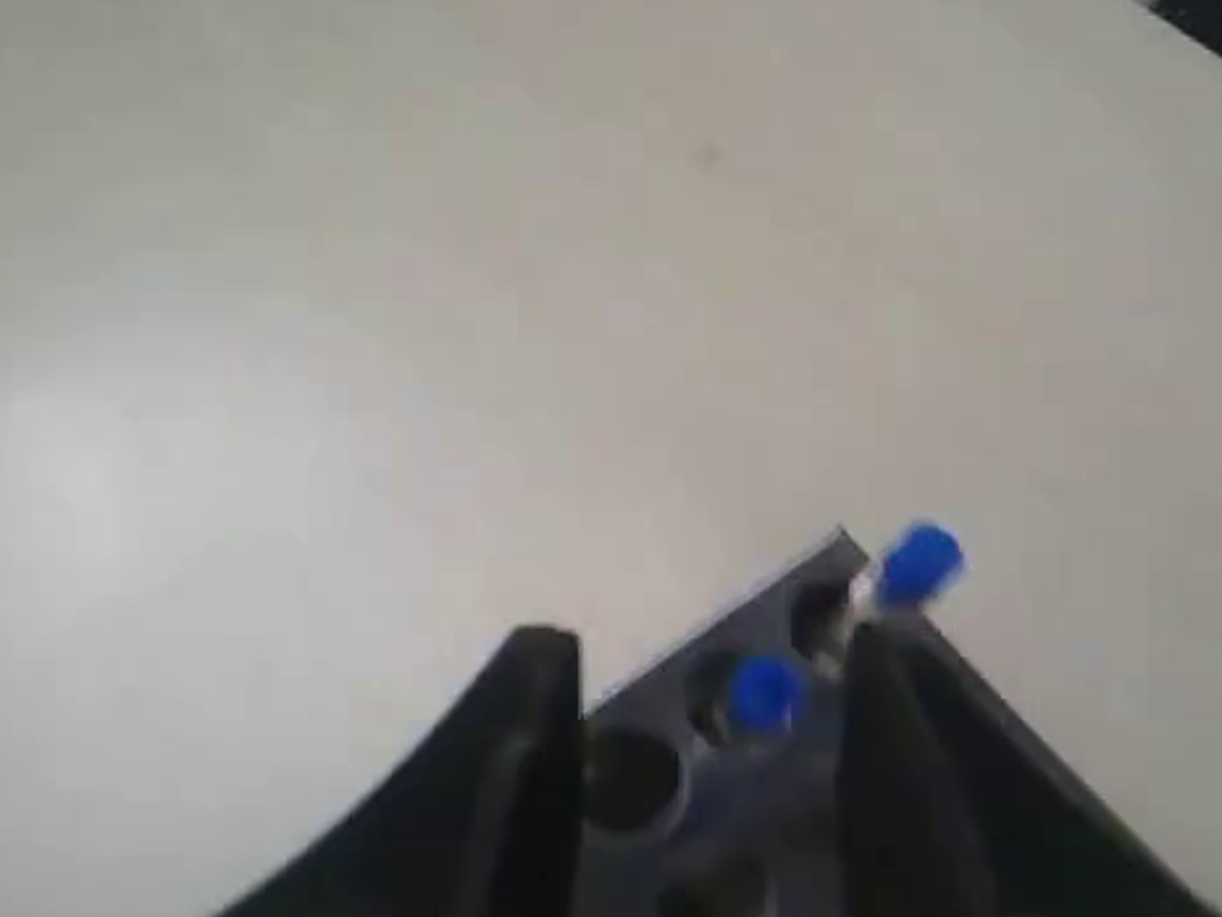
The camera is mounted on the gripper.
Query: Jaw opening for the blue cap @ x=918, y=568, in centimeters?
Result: roughly 1.2 centimeters
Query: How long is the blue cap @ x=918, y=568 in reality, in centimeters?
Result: I'd put the blue cap @ x=918, y=568 at 1.8 centimeters.
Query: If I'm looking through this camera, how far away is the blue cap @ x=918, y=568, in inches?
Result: About 9.2 inches.
